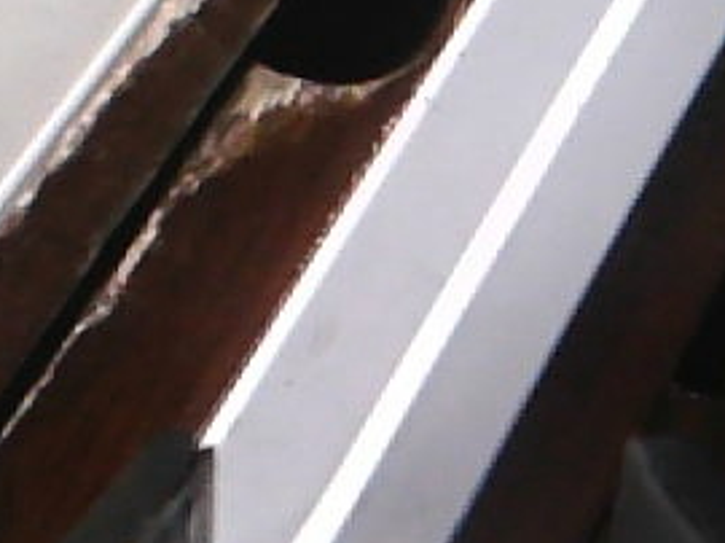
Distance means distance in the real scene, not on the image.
| distance the spot at pixel (14, 538) to the spot at pixel (393, 98) | 7.5 cm |
| dist the spot at pixel (704, 254) to the spot at pixel (205, 71) | 8.1 cm |
| the spot at pixel (14, 538) distance to camera | 17.1 cm |
